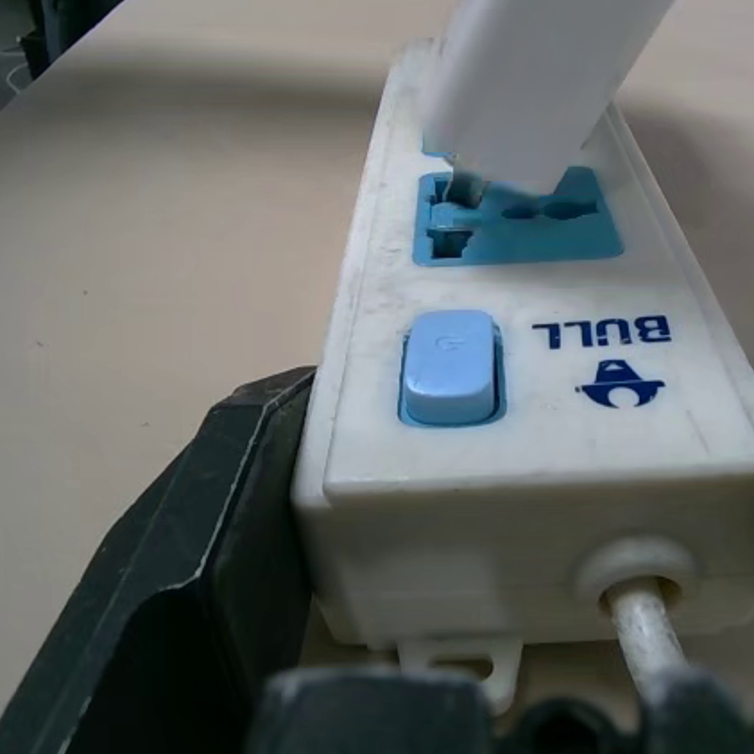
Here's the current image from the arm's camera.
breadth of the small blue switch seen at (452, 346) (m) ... 0.011
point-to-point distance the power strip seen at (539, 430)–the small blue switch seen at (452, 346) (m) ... 0.015
